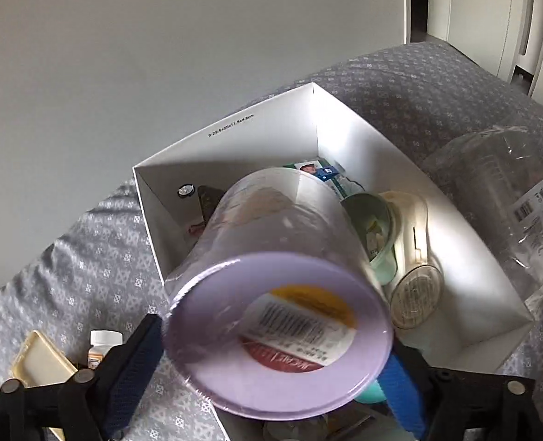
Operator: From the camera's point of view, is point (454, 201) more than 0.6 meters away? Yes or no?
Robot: No
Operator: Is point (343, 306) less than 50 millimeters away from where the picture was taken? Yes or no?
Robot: No
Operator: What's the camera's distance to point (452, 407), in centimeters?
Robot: 5.2
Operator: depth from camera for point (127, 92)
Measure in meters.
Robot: 0.338
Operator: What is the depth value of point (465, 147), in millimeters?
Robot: 332
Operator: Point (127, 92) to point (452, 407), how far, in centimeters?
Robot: 44.6
